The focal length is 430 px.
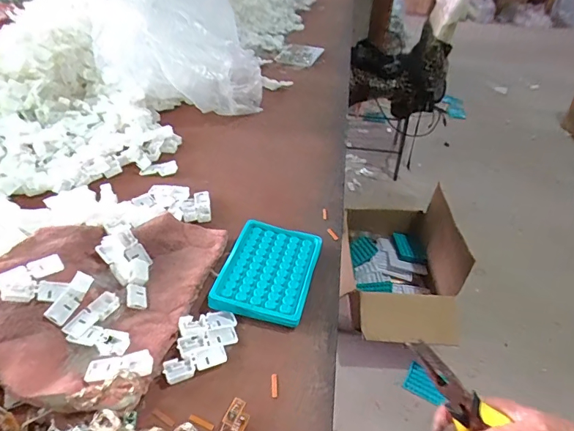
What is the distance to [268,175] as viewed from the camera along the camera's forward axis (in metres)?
0.64

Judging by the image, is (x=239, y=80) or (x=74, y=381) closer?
(x=74, y=381)

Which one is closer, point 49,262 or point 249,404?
point 249,404

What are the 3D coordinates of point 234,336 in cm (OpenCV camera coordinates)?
(-5.2, 11.9, 42.1)

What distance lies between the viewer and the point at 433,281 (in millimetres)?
1449

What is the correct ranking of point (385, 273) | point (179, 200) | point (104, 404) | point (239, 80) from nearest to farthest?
1. point (104, 404)
2. point (179, 200)
3. point (239, 80)
4. point (385, 273)

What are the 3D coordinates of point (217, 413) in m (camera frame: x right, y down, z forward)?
(-0.060, 0.170, 0.367)

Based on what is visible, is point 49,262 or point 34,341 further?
point 49,262

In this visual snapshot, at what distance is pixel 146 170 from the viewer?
2.113 feet

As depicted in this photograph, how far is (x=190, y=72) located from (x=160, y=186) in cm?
21.0

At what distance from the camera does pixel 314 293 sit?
473 mm

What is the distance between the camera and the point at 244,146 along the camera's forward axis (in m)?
0.70

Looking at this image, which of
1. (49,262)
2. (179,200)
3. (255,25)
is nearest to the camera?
(49,262)

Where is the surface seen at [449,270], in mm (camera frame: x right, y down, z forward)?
(544, 185, 1423)

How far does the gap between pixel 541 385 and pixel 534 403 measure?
0.06 metres

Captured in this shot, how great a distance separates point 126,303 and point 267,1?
3.613ft

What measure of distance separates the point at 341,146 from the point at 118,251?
1.327ft

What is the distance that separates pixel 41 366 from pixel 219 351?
0.15 meters

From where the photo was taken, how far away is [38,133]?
685 mm

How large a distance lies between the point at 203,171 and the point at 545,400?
1.25 metres

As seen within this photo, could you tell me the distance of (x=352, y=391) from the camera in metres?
1.16

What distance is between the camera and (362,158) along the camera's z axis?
1.99 m

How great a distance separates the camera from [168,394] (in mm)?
373
